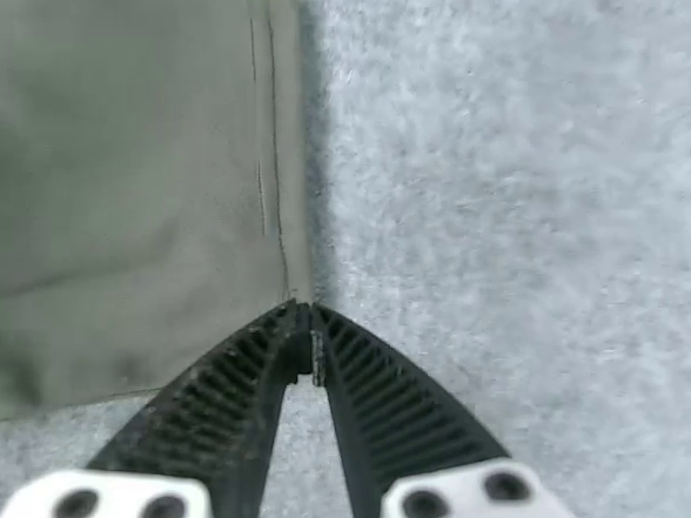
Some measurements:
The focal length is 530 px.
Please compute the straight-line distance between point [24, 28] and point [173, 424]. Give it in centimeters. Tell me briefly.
17.3 centimeters
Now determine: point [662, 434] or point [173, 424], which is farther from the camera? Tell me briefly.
It would be point [662, 434].
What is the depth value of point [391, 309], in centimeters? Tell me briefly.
It's 23.2 centimeters away.
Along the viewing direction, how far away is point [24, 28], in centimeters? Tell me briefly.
The depth is 19.1 centimeters.
